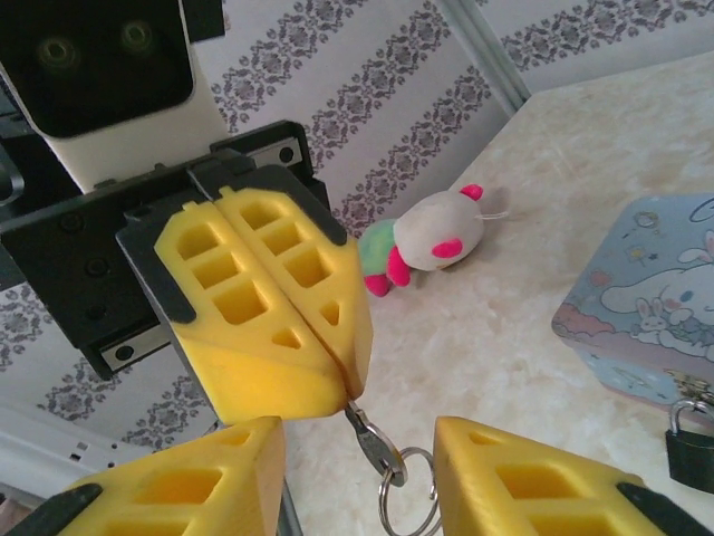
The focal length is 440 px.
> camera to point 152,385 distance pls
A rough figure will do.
From the lens, point 152,385 is about 71 cm away.
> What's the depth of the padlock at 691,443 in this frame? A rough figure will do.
Along the camera's viewing axis, the padlock at 691,443 is 24 cm out.
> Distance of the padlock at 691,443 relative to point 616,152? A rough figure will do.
Taking depth into account, point 616,152 and the padlock at 691,443 are 37 cm apart.
